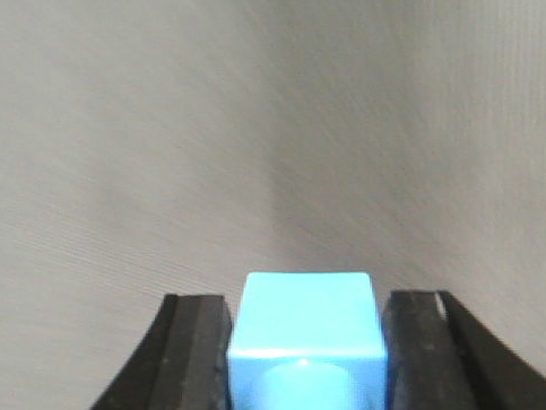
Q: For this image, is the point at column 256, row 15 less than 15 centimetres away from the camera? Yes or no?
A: no
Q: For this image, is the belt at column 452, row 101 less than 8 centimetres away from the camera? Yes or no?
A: no
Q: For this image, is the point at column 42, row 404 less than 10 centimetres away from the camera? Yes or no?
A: no
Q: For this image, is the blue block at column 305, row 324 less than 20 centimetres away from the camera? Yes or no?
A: yes
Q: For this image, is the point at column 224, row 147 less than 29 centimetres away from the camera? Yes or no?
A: yes
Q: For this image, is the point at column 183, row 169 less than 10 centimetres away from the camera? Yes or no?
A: no
